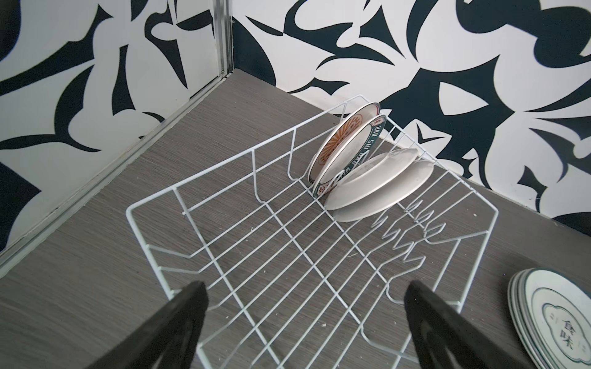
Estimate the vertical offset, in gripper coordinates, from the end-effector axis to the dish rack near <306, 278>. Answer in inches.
down by 7.9 in
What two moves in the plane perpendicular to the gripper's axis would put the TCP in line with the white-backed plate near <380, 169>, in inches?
right by 4.6 in, then down by 1.6 in
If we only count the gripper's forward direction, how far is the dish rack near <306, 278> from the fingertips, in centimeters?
16.7 cm
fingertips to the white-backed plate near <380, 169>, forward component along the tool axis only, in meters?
0.216 m
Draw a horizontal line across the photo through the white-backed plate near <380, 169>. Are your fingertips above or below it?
below
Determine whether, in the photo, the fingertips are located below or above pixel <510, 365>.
above
